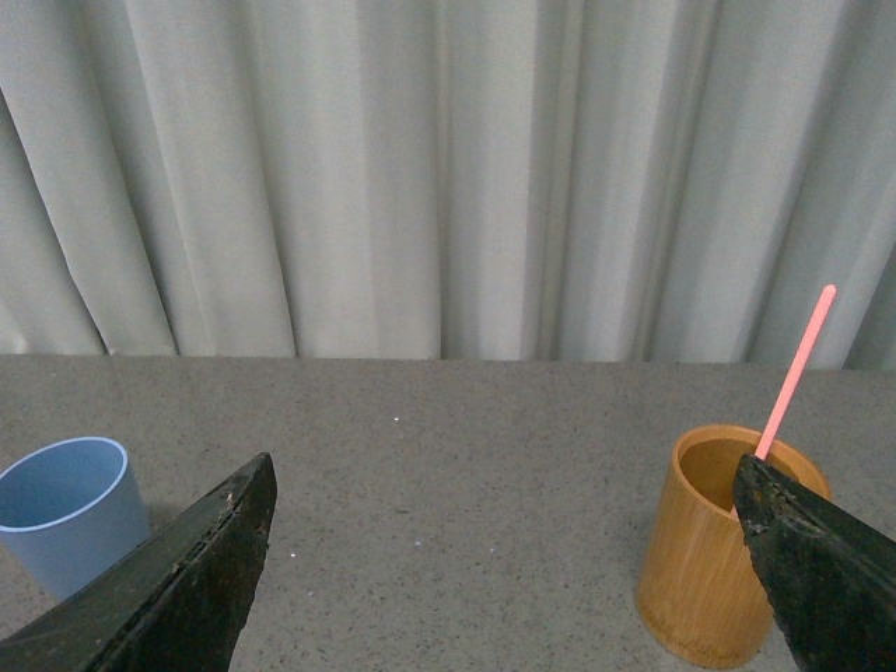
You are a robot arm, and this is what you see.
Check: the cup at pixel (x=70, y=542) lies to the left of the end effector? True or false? True.
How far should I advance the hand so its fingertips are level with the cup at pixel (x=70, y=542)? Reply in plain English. 146 millimeters from the fingertips.
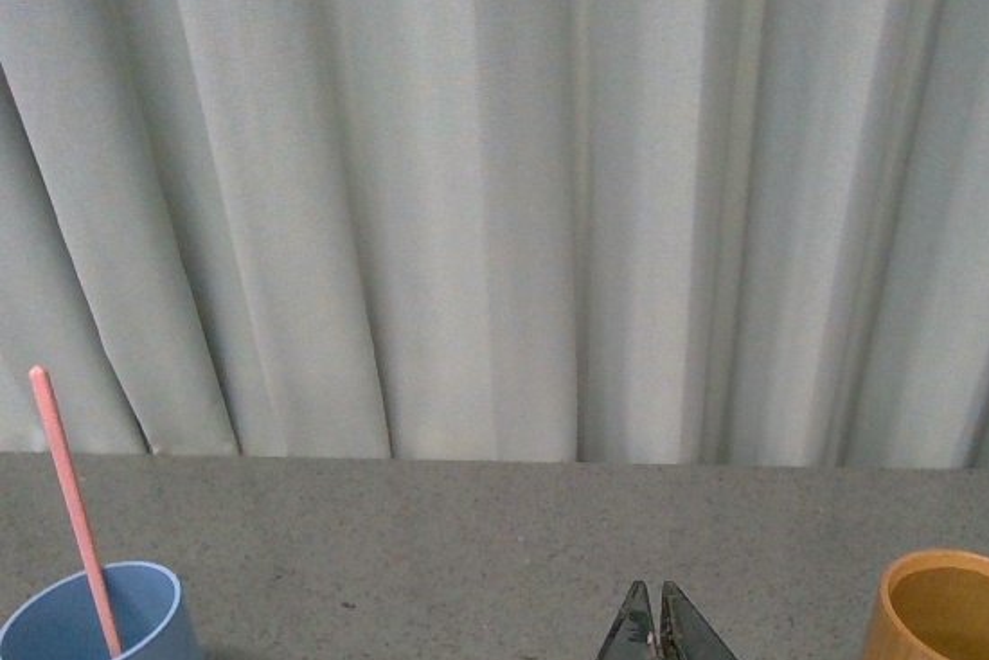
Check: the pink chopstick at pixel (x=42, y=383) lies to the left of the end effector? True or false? True.
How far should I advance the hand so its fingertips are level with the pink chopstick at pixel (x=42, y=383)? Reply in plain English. 190 millimeters from the fingertips.
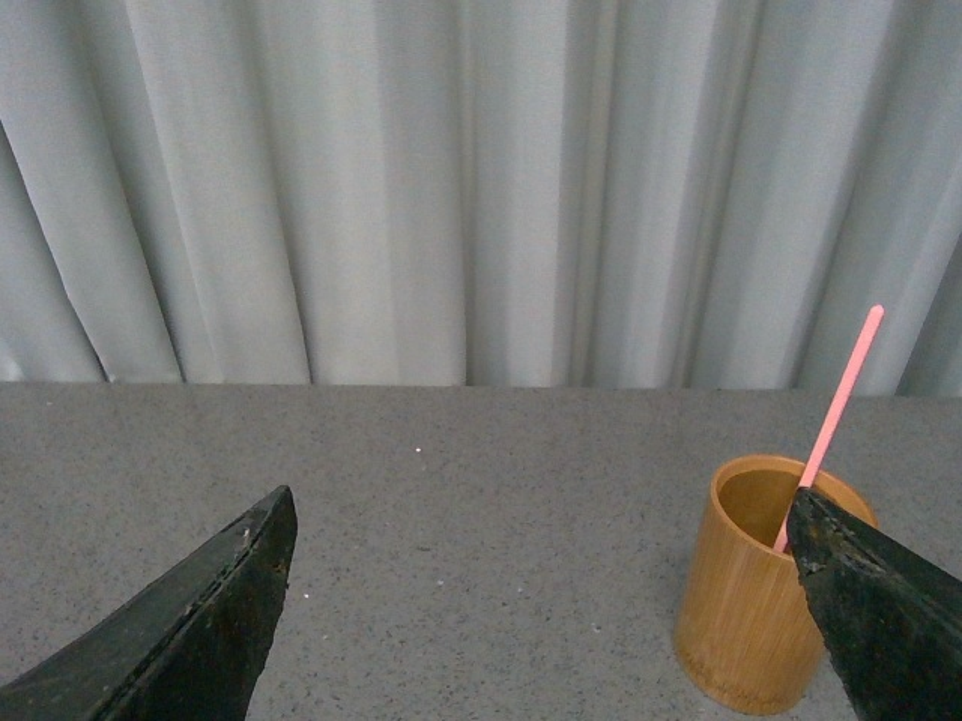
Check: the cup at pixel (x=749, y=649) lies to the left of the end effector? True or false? False.
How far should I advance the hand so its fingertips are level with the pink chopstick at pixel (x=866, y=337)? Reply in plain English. 212 millimeters from the fingertips.
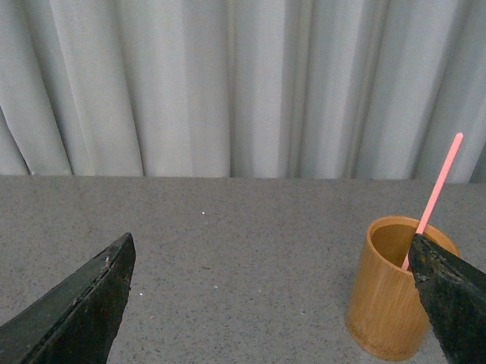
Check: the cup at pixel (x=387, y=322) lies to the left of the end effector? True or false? False.
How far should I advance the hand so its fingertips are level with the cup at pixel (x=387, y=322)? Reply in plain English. 126 millimeters from the fingertips.
